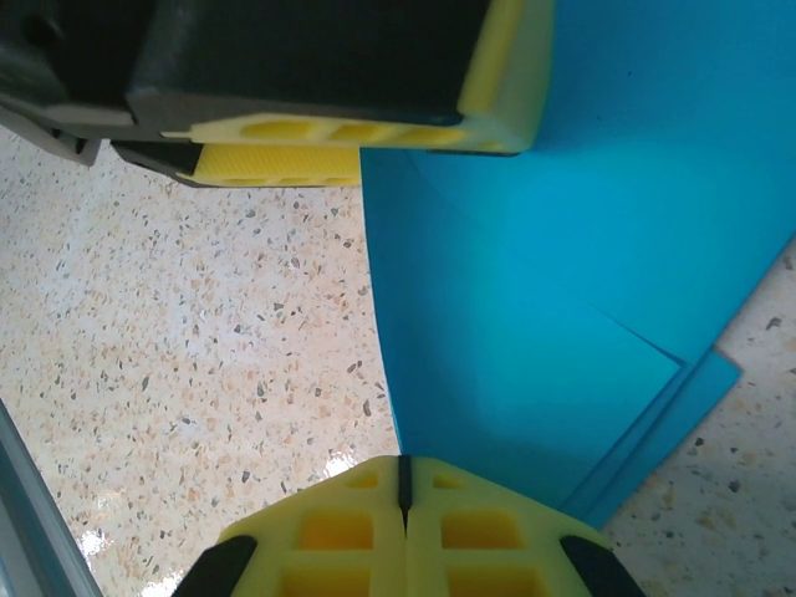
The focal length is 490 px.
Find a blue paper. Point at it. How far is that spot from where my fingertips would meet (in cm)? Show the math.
Where the fingertips would meet: at (407, 484), depth ~ 9.3 cm
Blue paper: at (518, 384), depth ~ 10.4 cm
Forward = object depth - fingertip depth = 10.4 - 9.3 = 1.1 cm
Right of the fingertips ~ 2.4 cm
Down from the fingertips ~ -1.7 cm
Distance = sqrt(forward**2 + right**2 + down**2) = sqrt(1.1**2 + 2.4**2 + (-1.7)**2) = 3.1 cm
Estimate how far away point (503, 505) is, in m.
0.070
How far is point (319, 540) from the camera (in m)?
0.070
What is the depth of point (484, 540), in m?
0.070
